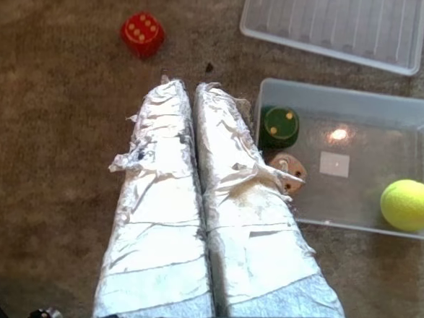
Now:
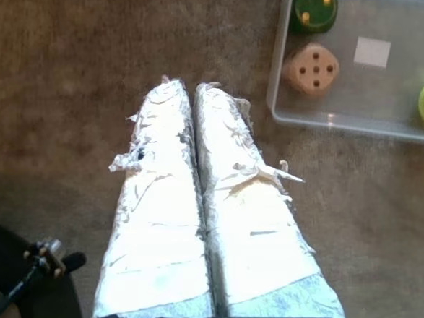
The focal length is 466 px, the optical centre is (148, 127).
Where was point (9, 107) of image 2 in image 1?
[14, 211]
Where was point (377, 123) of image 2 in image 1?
[347, 227]
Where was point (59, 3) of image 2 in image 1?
[66, 123]
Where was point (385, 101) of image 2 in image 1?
[352, 207]
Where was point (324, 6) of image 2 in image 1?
[288, 120]
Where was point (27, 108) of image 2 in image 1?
[31, 212]
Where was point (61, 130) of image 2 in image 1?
[60, 233]
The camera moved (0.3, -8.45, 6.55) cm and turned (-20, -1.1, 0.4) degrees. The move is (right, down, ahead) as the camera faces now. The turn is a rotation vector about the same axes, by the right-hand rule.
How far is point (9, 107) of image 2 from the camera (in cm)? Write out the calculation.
In image 1: (14, 211)
Lens distortion: small
Corrected for the turn = (14, 211) rotated by (20, 1.1, -0.4) degrees = (24, 48)
Shift in y = 48 - 107 = -59 px
Pixels from centre = 48 - 127 = -79 px
Depth = (focal length * move down - pixels from centre * move ahead) / shift = (466 * (-8.45) - (-79) * 6.55) / (-59) = (-3937.7 - (-517.45)) / (-59) = -3420.25 / (-59) = 58.0 cm
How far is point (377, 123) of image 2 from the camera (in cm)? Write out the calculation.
In image 1: (347, 227)
Lens distortion: small
Corrected for the turn = (347, 227) rotated by (20, 1.1, -0.4) degrees = (355, 61)
Shift in y = 61 - 123 = -62 px
Pixels from centre = 61 - 127 = -66 px
Depth = (focal length * move down - pixels from centre * move ahead) / shift = (466 * (-8.45) - (-66) * 6.55) / (-62) = (-3937.7 - (-432.3)) / (-62) = -3505.4 / (-62) = 56.5 cm
